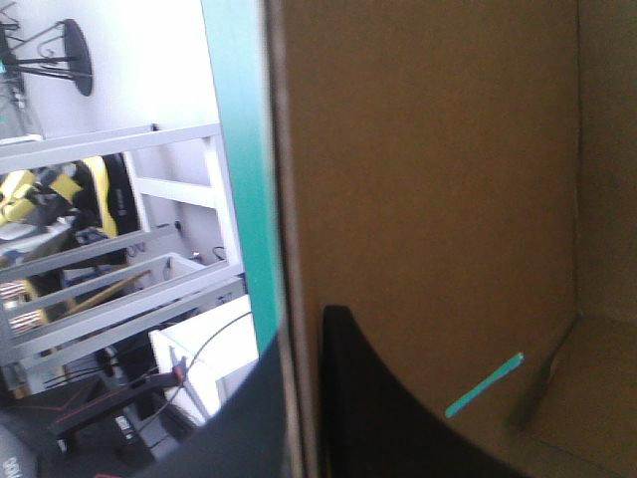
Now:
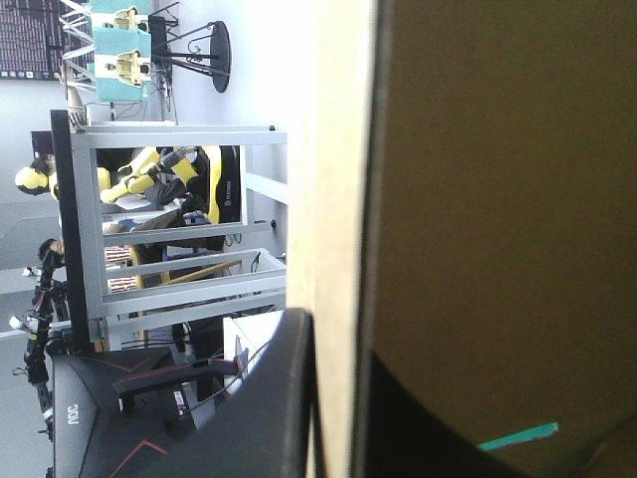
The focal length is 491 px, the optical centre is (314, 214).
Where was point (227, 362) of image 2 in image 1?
[165, 375]
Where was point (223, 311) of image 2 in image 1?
[146, 325]
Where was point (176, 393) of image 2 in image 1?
[119, 419]
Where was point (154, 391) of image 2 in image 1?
[95, 423]
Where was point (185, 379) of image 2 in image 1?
[125, 403]
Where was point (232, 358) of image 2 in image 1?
[169, 369]
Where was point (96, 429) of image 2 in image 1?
out of view
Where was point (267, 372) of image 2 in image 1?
on the gripper
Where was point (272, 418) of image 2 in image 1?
on the gripper
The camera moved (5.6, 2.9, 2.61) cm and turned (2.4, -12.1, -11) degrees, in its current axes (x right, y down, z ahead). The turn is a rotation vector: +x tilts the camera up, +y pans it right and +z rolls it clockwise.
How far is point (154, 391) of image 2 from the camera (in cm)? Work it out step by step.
In image 1: (95, 423)
Lens distortion: small
With the camera's turn undone = (95, 423) rotated by (-2.4, 12.1, 11) degrees = (173, 397)
Disparity in x = 173 - 154 = 19 px
Pixels from centre = 173 - 314 = -141 px
Depth = (focal length · move right - pixels from centre · move ahead) / disparity = (491 · 5.6 - (-141) · 2.61) / 19 = (2749.6 - (-368.01)) / 19 = 3117.61 / 19 = 164.1 cm
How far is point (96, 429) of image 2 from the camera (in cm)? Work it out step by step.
In image 1: out of view, so can't triangulate
Depth ≈ 148.4 cm
